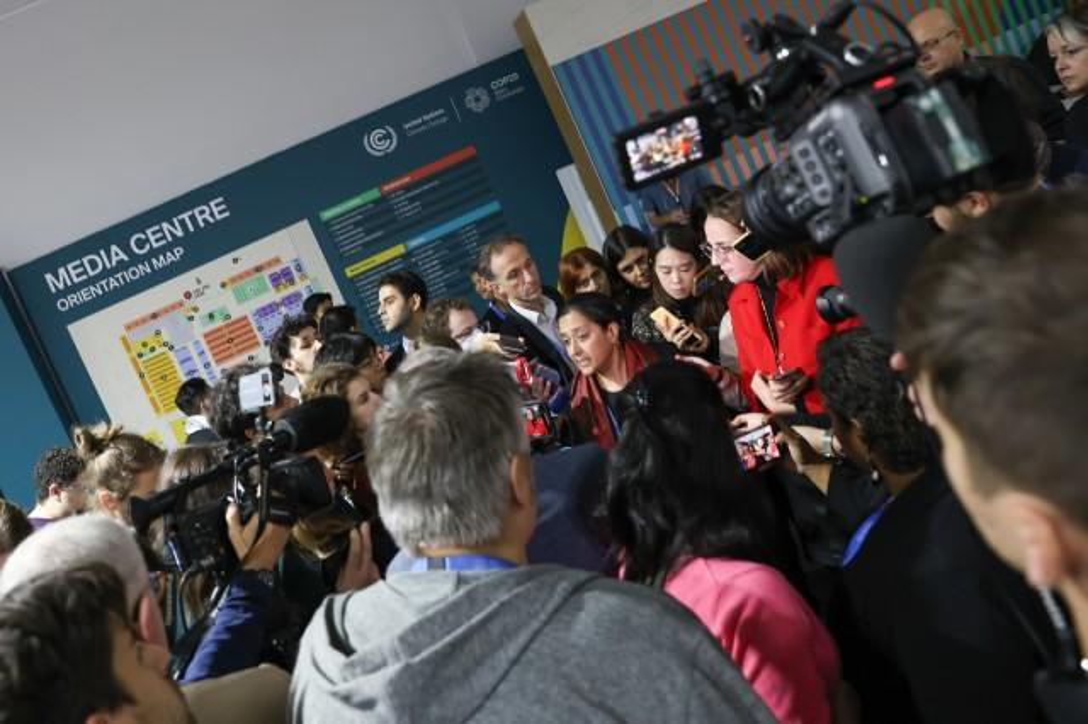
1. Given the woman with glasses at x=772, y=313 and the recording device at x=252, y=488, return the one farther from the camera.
the woman with glasses
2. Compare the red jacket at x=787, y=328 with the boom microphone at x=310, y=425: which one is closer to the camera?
the boom microphone
